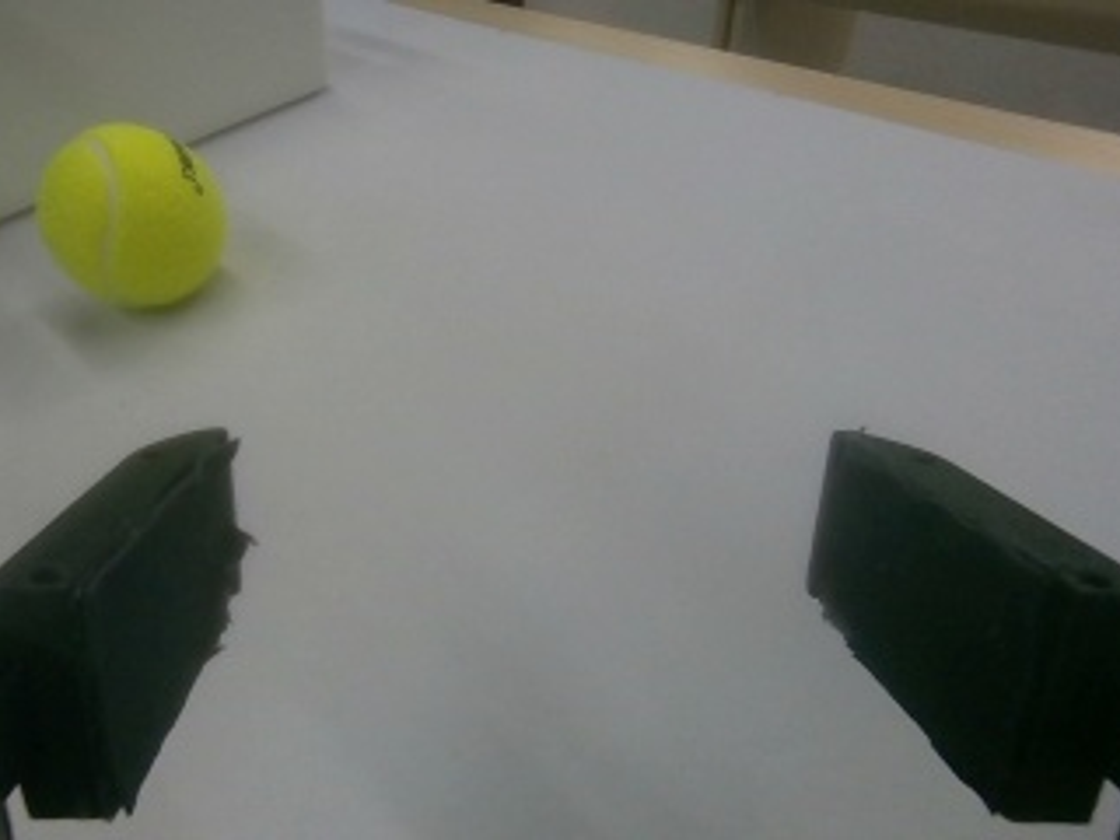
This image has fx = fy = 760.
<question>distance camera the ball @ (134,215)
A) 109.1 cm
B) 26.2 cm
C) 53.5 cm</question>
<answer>B</answer>
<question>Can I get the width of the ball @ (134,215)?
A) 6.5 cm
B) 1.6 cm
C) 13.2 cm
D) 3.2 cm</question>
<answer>A</answer>
